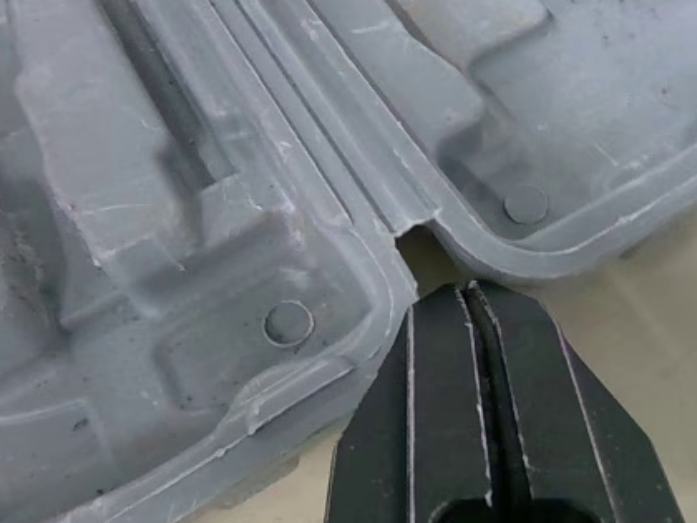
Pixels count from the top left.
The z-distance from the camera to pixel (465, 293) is 9.6 cm.
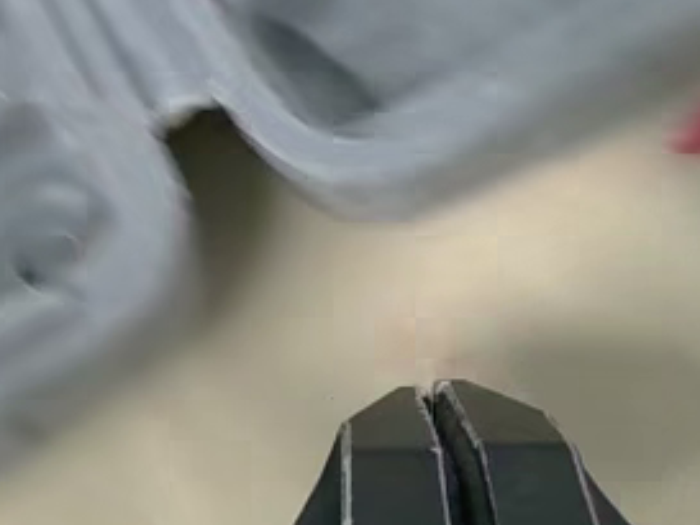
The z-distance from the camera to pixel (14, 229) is 11.4 cm.
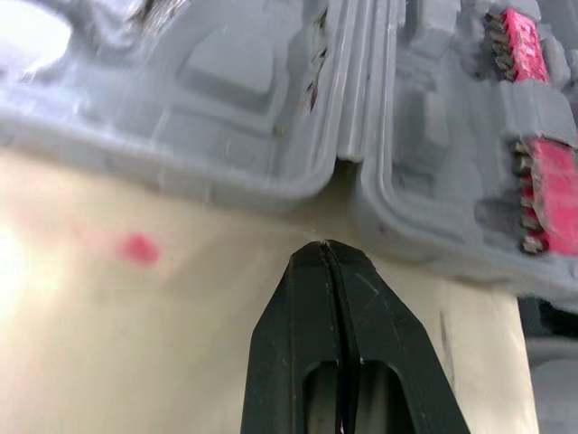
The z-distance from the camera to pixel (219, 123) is 10.3 cm.
